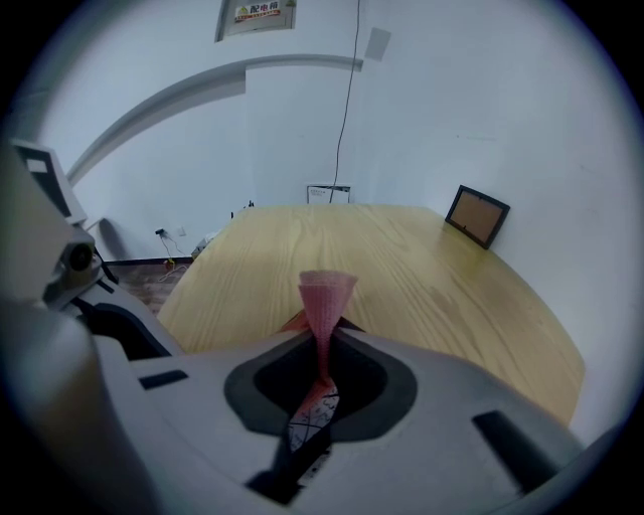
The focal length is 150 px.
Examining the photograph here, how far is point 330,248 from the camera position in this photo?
236 millimetres

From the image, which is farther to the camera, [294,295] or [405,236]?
[405,236]

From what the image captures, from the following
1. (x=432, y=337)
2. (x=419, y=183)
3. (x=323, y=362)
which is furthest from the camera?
(x=419, y=183)

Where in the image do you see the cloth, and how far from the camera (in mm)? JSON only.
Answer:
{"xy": [325, 295], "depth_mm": 97}

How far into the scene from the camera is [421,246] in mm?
247

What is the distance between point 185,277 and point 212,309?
8.8 centimetres

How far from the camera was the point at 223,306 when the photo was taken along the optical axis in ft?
0.466

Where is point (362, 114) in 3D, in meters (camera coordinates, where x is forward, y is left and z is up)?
(0.699, -0.240, 0.829)

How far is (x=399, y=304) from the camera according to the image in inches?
5.91

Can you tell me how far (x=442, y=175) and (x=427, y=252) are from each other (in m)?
0.333

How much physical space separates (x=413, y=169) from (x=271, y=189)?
0.825 meters

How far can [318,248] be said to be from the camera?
0.235 metres

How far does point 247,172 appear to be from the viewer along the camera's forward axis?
2.856 ft

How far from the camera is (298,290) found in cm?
16.6

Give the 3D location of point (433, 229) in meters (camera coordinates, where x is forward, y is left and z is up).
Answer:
(0.310, -0.262, 0.055)

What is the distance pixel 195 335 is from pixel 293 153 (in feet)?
3.245

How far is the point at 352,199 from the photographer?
0.991 m

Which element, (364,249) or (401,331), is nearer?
(401,331)
